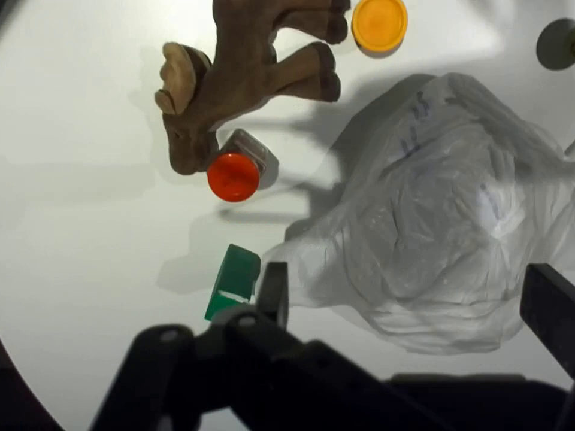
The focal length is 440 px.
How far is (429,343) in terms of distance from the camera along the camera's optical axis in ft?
1.670

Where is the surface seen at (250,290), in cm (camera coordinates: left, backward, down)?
(3.7, -45.5, 7.7)

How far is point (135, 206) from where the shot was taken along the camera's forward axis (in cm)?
50.6

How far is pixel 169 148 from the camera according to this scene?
0.442m

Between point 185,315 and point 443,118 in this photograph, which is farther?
point 185,315

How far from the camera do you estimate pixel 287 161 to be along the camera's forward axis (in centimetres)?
48.8

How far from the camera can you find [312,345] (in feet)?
0.321

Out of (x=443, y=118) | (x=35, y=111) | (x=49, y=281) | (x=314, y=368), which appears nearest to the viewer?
(x=314, y=368)

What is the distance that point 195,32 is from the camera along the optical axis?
444 millimetres

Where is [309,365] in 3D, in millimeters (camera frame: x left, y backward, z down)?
(-5, -90, 31)

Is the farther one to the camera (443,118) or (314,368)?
(443,118)

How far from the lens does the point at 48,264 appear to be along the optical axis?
0.532 m

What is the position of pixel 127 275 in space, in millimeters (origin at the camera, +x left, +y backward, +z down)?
(187, -537, 70)

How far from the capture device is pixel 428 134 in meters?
0.419

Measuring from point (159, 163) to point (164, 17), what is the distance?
14.6 centimetres

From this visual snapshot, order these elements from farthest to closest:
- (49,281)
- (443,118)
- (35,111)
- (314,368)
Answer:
(49,281)
(35,111)
(443,118)
(314,368)

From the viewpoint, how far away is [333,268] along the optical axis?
43.0 cm

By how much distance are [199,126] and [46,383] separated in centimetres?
41.2

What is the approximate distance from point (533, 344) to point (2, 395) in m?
1.571

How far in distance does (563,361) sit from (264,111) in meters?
0.392

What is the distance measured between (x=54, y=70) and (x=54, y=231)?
0.575 ft

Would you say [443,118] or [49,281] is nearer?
[443,118]

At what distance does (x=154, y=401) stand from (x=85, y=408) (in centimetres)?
61.5
